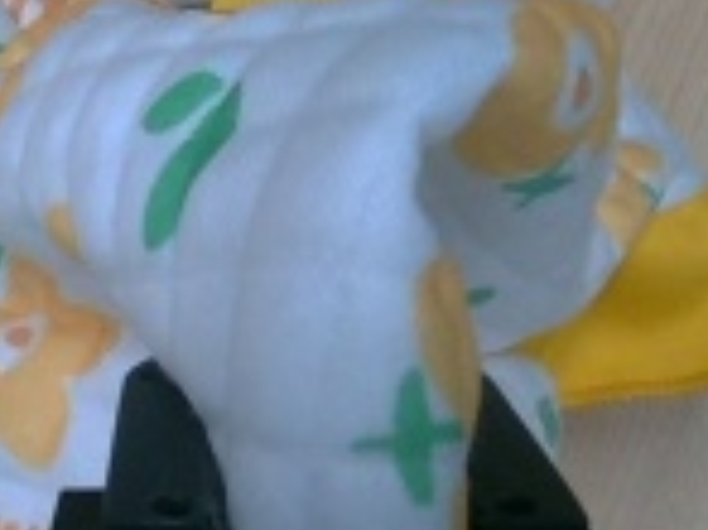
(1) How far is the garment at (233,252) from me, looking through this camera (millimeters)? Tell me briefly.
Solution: Depth: 81 millimetres.
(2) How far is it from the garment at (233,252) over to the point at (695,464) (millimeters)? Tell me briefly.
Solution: Straight line: 149 millimetres.
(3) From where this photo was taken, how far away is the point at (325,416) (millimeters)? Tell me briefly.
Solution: Estimated at 76 millimetres.
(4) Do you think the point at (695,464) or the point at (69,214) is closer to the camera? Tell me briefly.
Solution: the point at (69,214)
